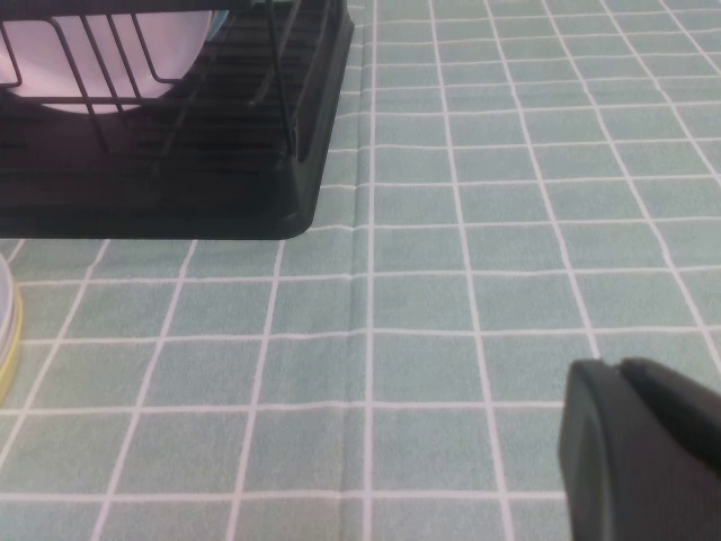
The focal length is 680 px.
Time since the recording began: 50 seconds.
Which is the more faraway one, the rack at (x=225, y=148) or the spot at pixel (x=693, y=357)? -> It's the rack at (x=225, y=148).
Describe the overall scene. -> A pale green surface with a grid of white lines fills most of the view. A black wire rack holding a pale, rounded piece of dishware stands at the upper left, and a round item with a yellow edge peeks in at the left. A dark, blurry part, likely the gripper, shows at the lower right.
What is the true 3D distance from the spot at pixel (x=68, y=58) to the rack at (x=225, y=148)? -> Looks like 3.8 inches.
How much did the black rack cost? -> Can't tell from the photo
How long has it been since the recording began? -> It has been 50 seconds since the recording began.
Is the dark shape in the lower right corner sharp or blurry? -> Blurry
